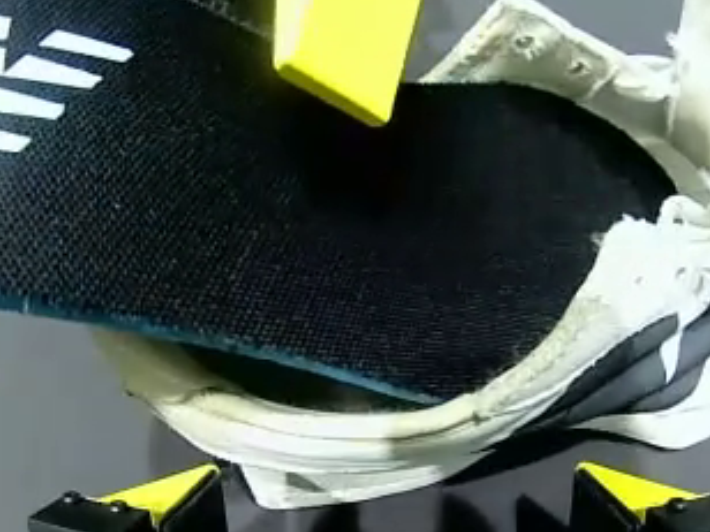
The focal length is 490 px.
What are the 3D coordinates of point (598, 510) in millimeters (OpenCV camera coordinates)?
(54, 55, 91)

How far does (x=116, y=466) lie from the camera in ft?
0.61

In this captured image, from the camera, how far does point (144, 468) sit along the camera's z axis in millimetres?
183

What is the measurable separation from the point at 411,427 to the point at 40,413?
0.21 meters

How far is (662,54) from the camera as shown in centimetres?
25.2

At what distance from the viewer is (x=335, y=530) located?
15.9 centimetres

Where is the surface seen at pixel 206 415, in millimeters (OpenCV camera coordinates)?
(-33, 32, 100)

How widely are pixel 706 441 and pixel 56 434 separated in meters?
0.29

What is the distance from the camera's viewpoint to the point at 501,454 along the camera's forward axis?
161 millimetres

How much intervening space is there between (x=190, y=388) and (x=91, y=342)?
15.7 centimetres

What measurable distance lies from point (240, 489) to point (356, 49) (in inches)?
6.46

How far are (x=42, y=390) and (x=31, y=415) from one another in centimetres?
1.5

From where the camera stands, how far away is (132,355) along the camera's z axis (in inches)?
3.83

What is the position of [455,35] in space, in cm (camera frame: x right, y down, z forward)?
(6.1, -15.0, 28.7)

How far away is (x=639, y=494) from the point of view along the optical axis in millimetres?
81

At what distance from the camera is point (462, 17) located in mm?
297

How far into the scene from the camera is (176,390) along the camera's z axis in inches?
3.90
